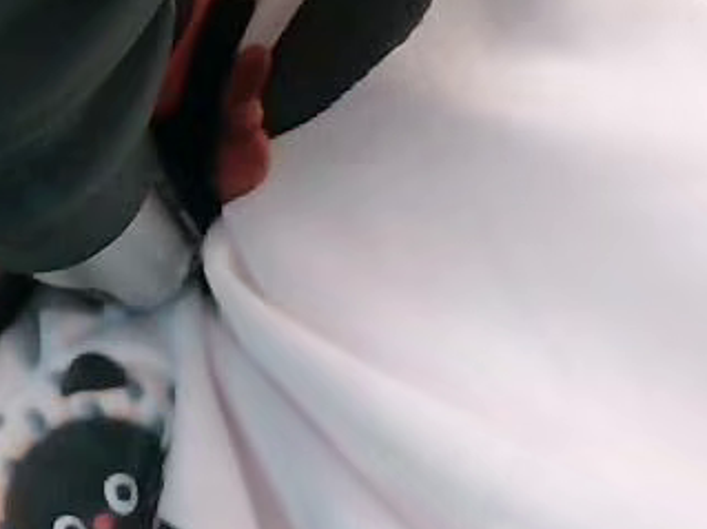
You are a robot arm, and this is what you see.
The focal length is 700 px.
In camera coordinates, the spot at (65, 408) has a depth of 84 mm.
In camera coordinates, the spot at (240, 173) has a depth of 87 mm.
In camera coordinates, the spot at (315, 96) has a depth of 87 mm.
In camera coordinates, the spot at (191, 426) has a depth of 84 mm.
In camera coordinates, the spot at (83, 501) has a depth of 82 mm.
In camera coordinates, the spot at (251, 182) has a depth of 87 mm.
